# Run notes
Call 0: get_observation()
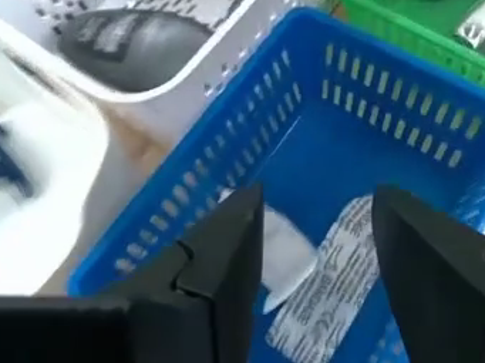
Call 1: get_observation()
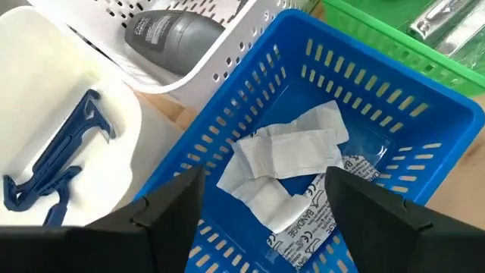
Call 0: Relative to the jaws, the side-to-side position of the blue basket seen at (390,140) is 4.5 centimetres right.
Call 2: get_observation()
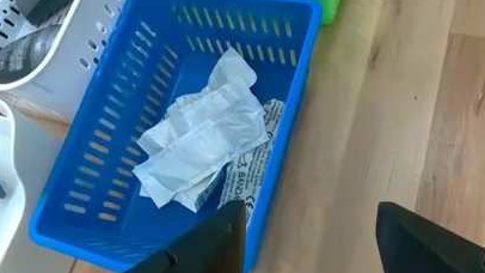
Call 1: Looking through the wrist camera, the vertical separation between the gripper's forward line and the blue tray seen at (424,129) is 1.4 centimetres up.
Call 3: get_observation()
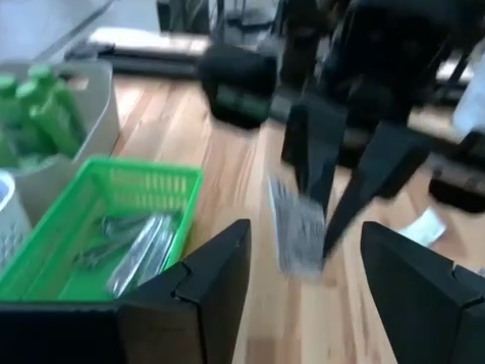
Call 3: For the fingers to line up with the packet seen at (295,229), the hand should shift 0.4 centimetres left.
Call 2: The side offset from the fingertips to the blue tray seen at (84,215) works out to 11.7 centimetres left.
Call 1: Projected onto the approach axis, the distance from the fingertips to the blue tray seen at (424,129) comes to 3.3 centimetres.
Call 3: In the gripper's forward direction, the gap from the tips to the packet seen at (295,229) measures 0.9 centimetres.
